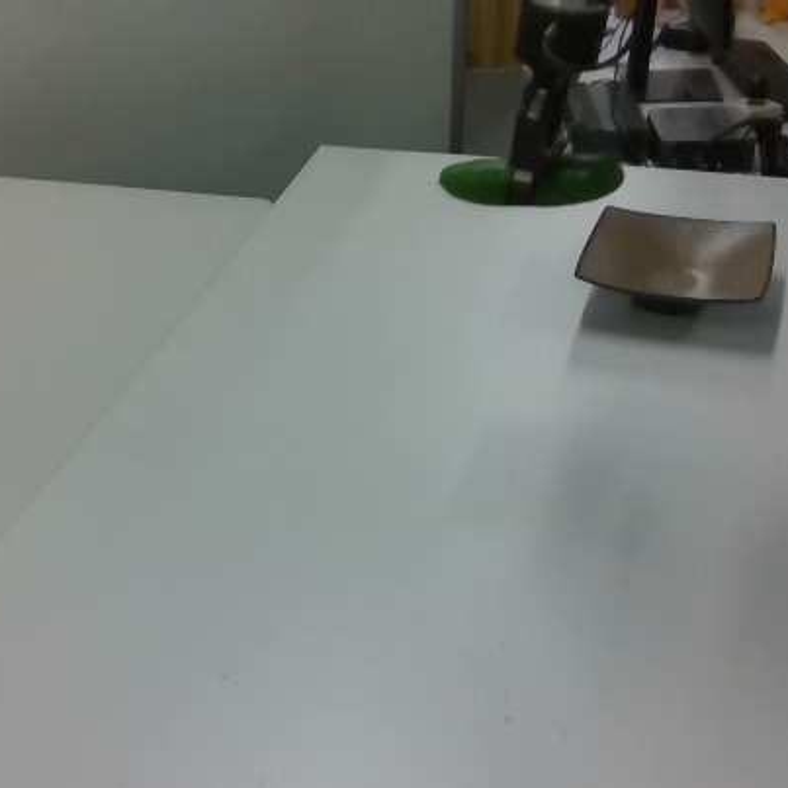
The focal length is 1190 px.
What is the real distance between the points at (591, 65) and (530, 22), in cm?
6.5
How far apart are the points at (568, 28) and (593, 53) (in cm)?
3.8
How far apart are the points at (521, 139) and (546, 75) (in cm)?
5.6
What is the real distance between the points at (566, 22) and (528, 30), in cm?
3.3
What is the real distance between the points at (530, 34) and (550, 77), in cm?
3.9
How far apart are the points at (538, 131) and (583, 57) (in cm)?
7.0
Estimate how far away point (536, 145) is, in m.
1.028
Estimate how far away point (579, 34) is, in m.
0.989
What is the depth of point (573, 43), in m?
0.994
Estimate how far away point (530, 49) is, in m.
1.010
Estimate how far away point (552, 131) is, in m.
1.050
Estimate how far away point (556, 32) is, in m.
0.993
